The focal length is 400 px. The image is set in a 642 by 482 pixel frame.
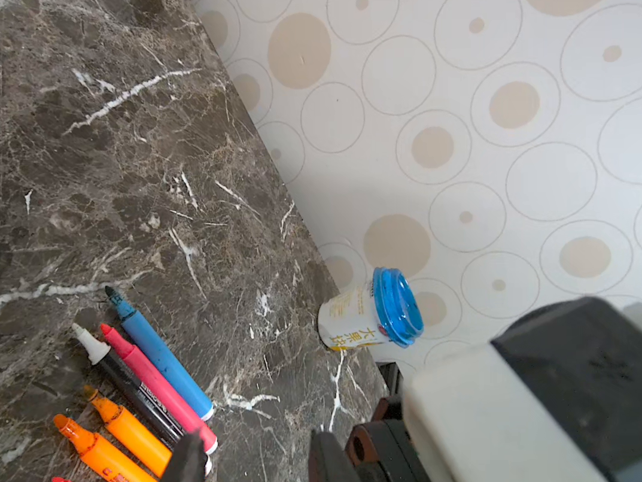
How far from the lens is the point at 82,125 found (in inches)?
11.94

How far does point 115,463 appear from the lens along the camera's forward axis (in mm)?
224

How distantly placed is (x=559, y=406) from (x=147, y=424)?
260 mm

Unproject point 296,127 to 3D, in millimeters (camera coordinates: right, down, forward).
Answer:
(-46, -178, 668)

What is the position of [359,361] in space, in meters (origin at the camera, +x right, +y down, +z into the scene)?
(0.051, 0.167, 0.624)

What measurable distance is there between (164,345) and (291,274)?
25.6cm

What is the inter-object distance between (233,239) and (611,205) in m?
0.509

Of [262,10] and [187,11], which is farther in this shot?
[262,10]

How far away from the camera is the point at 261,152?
58.8cm

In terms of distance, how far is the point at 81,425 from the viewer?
22.5cm

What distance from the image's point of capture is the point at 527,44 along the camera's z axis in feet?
1.866

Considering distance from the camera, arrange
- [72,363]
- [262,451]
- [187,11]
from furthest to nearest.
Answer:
[187,11] > [262,451] > [72,363]

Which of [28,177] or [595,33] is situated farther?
[595,33]

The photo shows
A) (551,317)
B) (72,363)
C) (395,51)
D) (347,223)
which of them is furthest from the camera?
(347,223)

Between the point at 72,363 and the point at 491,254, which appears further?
the point at 491,254

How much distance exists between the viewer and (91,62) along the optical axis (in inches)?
13.28

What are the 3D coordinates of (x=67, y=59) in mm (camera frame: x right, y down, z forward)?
(-221, -148, 313)

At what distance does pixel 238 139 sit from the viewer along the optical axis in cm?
54.0

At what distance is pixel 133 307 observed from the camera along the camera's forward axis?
0.288 m

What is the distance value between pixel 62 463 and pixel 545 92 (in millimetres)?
648

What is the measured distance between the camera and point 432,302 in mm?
710

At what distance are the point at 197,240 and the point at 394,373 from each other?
0.474 m

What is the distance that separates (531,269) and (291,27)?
0.500 meters
